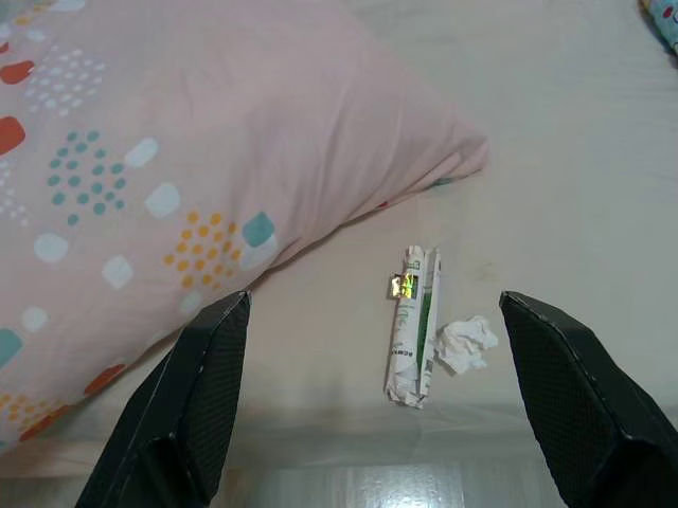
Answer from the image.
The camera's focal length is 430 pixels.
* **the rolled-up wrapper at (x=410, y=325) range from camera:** 34.2 cm
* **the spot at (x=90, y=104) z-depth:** 28.3 cm
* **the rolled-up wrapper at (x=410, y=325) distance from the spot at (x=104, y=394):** 24.2 cm
